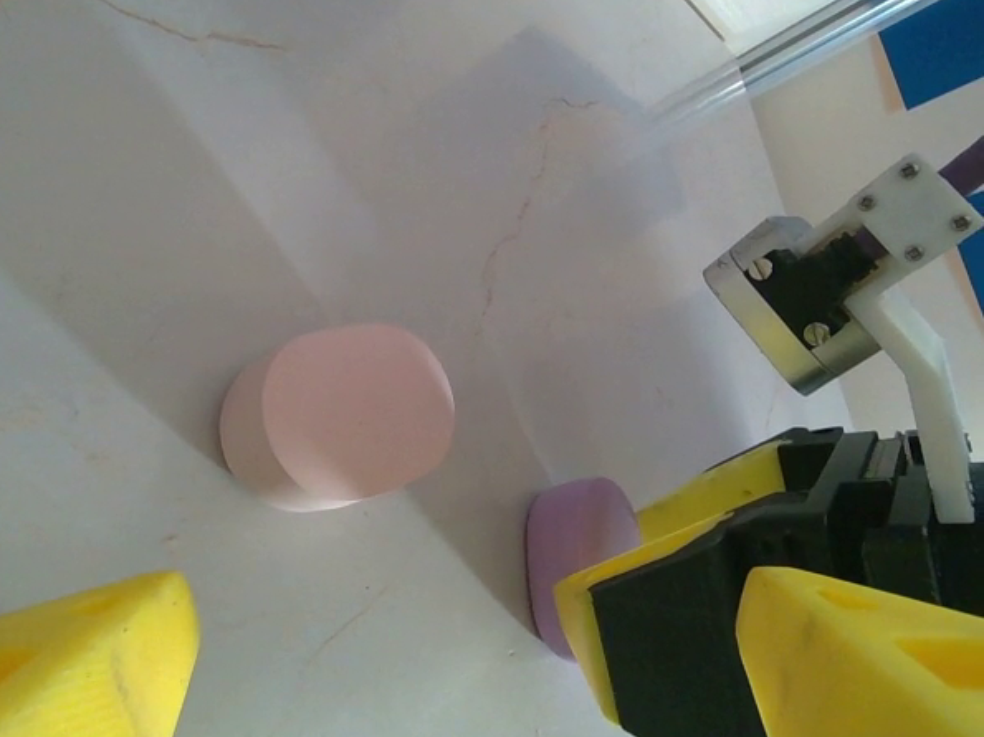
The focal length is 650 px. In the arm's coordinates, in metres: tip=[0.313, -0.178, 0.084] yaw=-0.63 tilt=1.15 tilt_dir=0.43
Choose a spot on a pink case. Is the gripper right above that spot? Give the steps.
Pink case: pixel (348, 417)
Spot straight below the gripper: (218, 630)
Gap right in the picture ~ 0.009 m
Gap up in the picture ~ 0.044 m
Picture right, in the arm's axes = (cos(yaw), sin(yaw)) = (cos(-0.63), sin(-0.63)) = (0.808, -0.589)
Picture up, in the arm's axes = (-sin(yaw), cos(yaw)) = (0.589, 0.808)
Move = gap right * picture right + gap up * picture up = 0.009 * (0.808, -0.589) + 0.044 * (0.589, 0.808) = (0.033, 0.030) m
Goal = tip + move = (0.313, -0.178) + (0.033, 0.030) = (0.346, -0.148) m
Distance to move = sqrt(0.033**2 + 0.030**2) = 0.045 m
Lined up (within 0.02 m)? 0.045 >= 0.02, so no
